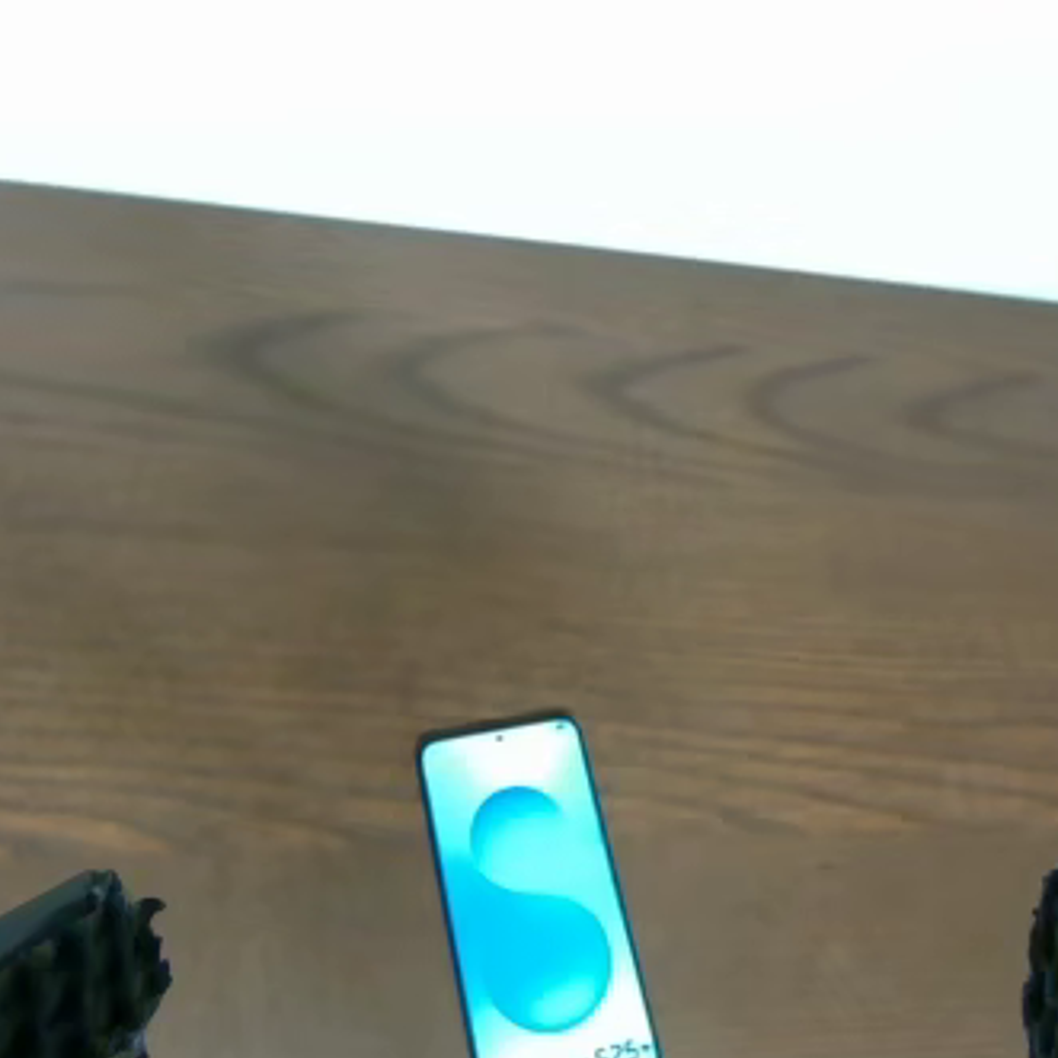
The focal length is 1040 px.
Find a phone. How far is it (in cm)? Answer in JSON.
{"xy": [564, 1040], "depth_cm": 41.9}
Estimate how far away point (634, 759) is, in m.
0.488
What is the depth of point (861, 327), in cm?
64.9
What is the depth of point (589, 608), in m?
0.518
